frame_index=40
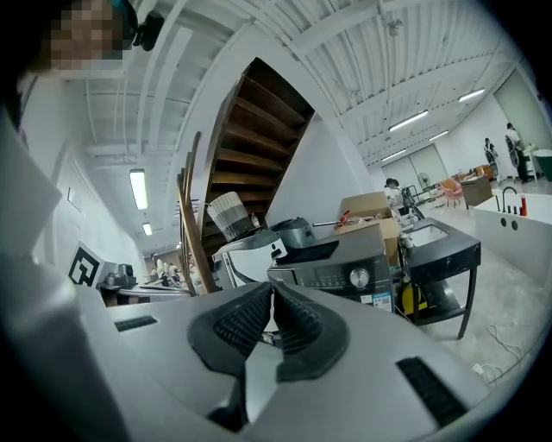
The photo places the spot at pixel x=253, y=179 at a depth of 1.8 m.
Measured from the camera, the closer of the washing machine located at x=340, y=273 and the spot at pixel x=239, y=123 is the washing machine located at x=340, y=273.
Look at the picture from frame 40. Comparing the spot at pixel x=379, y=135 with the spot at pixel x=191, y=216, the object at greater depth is the spot at pixel x=379, y=135.
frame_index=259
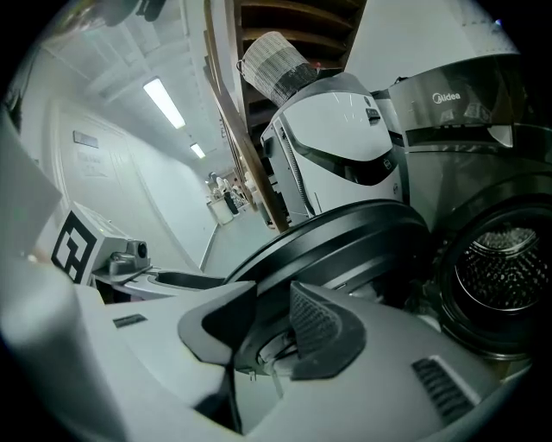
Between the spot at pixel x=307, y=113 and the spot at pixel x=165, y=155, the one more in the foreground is the spot at pixel x=307, y=113.
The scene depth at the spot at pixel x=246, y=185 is 2.1 m.
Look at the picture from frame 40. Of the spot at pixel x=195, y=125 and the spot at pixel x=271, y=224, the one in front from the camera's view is the spot at pixel x=195, y=125.
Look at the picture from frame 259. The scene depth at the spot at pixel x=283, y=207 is 1.6 m.
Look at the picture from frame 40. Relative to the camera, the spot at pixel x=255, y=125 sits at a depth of 1.3 m.
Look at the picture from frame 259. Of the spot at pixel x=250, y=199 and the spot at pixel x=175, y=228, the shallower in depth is the spot at pixel x=175, y=228.
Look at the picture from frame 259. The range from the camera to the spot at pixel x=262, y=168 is 1.4 m.
